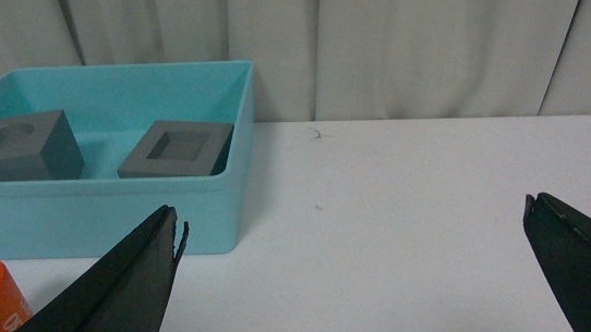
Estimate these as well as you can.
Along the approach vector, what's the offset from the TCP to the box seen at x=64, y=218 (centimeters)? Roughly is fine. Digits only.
21

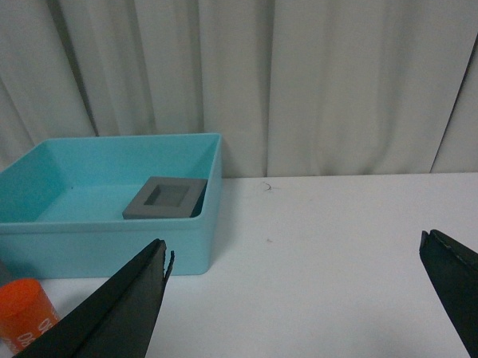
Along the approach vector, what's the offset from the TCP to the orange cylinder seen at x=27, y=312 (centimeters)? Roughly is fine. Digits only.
11

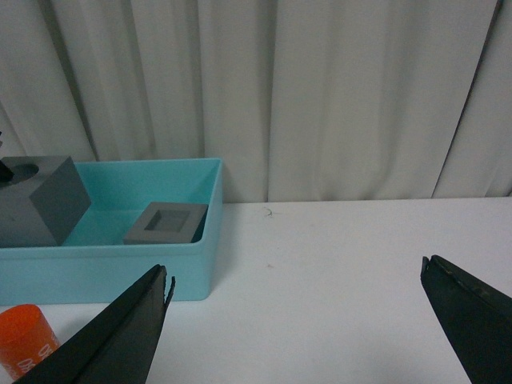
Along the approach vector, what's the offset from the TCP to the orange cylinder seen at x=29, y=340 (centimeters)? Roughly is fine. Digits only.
11

